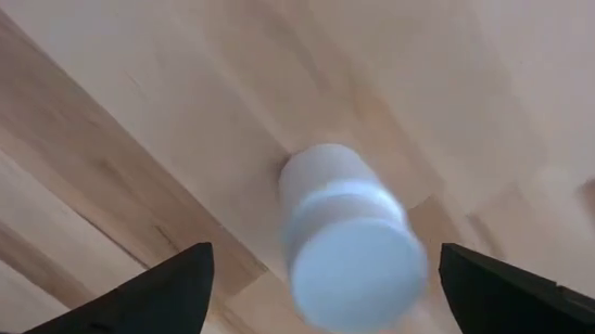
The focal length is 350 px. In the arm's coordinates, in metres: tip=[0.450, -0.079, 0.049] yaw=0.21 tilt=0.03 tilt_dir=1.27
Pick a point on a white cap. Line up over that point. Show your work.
White cap: pixel (353, 248)
Spot straight below the gripper: (331, 256)
Error right in the image ≈ 0.003 m
Error up in the image ≈ 0.012 m
Image right, in the arm's axes = (cos(yaw), sin(yaw)) = (cos(0.21), sin(0.21)) = (0.978, 0.208)
Image up, in the arm's axes = (-sin(yaw), cos(yaw)) = (-0.208, 0.978)
Move = error right × image right + error up × image up = 0.003 × (0.978, 0.208) + 0.012 × (-0.208, 0.978) = (0.000, 0.012) m
New position = tip + move = (0.450, -0.079) + (0.000, 0.012) = (0.450, -0.067) m
Distance to move = √(0.000² + 0.012²) = 0.012 m
Lined up before the move (within 0.02 m)? 0.012 < 0.02, so yes
